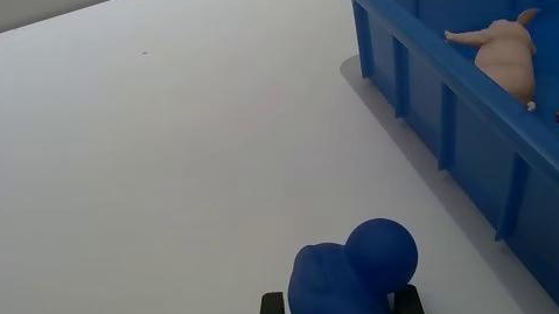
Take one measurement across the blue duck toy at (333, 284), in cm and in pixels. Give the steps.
True size ≈ 3.5 cm
Opposite edges: (291, 274), (387, 297)
Size in the image = √((387 − 291)² + (297 − 274)²) = 99 px
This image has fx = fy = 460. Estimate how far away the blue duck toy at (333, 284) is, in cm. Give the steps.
Distance from the camera = focal length × true size / size in the image = 460 × 3.5 / 99 = 16.3 cm
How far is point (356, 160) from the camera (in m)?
0.240
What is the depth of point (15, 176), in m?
0.269
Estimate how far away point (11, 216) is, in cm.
24.5
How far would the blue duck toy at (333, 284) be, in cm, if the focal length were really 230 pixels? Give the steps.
Distance from the camera = focal length × true size / size in the image = 230 × 3.5 / 99 = 8.1 cm
